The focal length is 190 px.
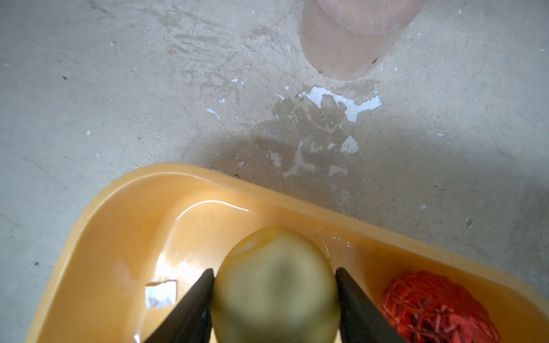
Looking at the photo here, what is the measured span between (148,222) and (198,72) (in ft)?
0.394

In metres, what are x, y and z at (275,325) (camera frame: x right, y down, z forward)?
(0.001, 0.052, 0.070)

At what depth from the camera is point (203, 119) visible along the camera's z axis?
0.537ft

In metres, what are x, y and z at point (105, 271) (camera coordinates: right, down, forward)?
(-0.096, 0.053, 0.109)

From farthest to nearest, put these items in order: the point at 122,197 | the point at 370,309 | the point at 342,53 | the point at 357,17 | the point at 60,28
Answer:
the point at 60,28 → the point at 342,53 → the point at 357,17 → the point at 122,197 → the point at 370,309

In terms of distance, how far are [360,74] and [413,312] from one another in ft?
0.530

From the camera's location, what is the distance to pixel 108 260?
0.109m

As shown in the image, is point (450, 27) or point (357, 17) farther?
point (450, 27)

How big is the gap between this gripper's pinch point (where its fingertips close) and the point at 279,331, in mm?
26

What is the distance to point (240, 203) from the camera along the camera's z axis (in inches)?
5.85

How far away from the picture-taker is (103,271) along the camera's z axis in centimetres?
10.8

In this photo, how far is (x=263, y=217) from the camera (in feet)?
0.490

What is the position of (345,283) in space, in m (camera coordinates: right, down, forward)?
(0.031, 0.046, 0.084)

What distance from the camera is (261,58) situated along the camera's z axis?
0.557 ft

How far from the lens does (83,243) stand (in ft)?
0.301

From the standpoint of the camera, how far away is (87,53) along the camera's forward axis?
0.169m

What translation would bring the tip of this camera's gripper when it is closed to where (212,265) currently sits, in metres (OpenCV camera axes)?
(-0.047, 0.017, 0.051)

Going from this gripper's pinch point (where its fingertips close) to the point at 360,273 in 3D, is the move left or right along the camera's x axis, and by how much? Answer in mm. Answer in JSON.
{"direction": "right", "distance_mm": 65}

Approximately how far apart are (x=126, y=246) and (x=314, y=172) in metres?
0.138

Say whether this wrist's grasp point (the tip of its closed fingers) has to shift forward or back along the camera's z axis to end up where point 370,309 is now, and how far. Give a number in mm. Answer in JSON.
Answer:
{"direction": "back", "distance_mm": 26}

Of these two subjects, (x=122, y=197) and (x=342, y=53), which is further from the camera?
(x=342, y=53)

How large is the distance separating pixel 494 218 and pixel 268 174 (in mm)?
186

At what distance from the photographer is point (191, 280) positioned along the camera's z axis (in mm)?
145

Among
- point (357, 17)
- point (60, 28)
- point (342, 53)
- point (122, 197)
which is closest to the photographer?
point (122, 197)

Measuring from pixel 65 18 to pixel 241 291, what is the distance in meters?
0.264

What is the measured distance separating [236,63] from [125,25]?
0.107m

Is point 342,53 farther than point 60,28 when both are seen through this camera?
No
